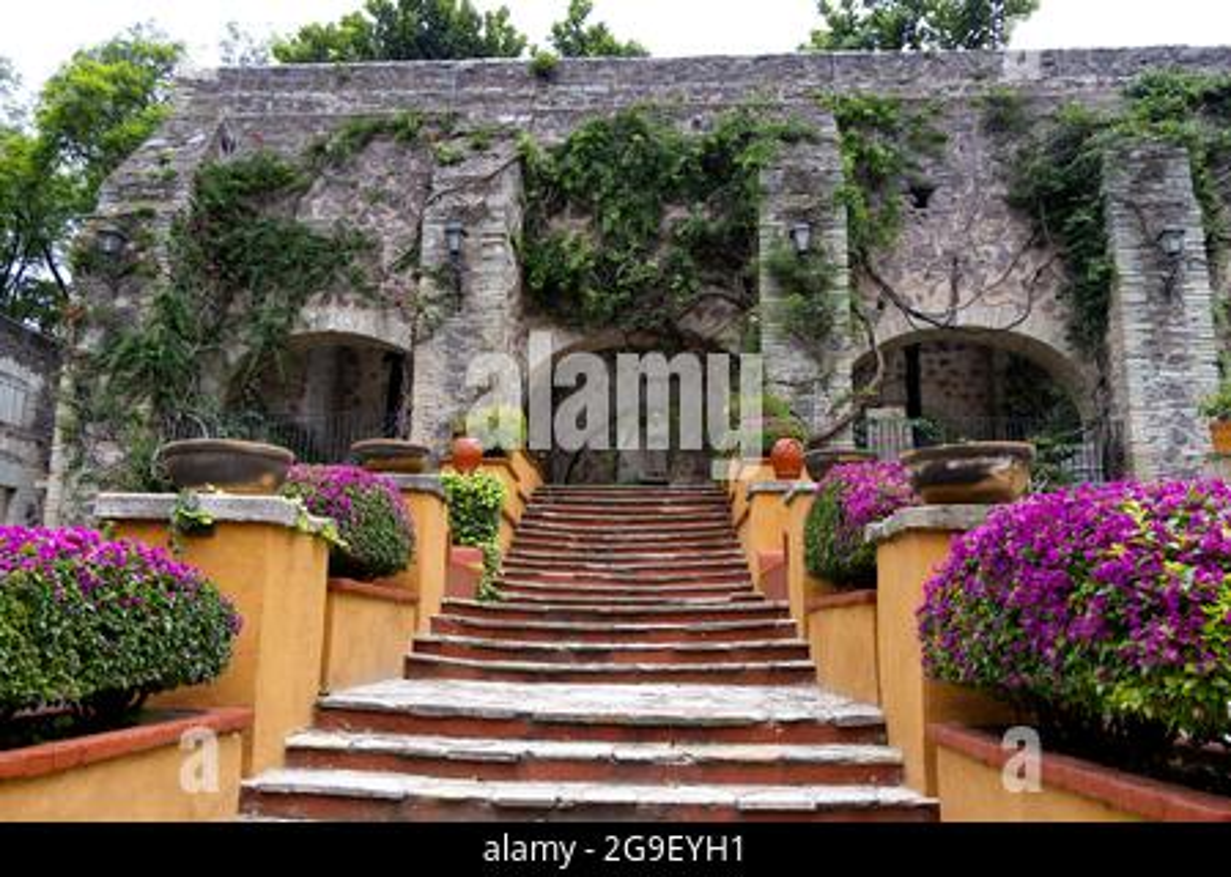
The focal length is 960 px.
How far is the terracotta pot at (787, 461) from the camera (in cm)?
805.5
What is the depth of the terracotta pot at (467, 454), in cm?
860.9
